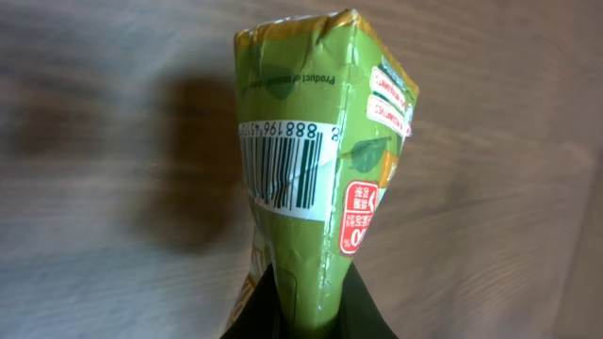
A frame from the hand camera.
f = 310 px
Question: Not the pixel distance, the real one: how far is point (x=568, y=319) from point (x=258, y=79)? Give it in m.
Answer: approximately 0.884 m

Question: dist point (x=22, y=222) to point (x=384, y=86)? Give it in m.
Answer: approximately 0.135 m

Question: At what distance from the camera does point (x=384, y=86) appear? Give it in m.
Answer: approximately 0.067 m

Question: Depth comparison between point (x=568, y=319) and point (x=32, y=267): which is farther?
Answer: point (x=568, y=319)

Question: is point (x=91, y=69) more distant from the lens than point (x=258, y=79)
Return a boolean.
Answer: true

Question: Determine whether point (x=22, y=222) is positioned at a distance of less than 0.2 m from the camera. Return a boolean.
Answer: true

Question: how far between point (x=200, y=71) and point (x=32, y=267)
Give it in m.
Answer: approximately 0.103 m

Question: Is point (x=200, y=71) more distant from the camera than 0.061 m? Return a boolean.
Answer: true

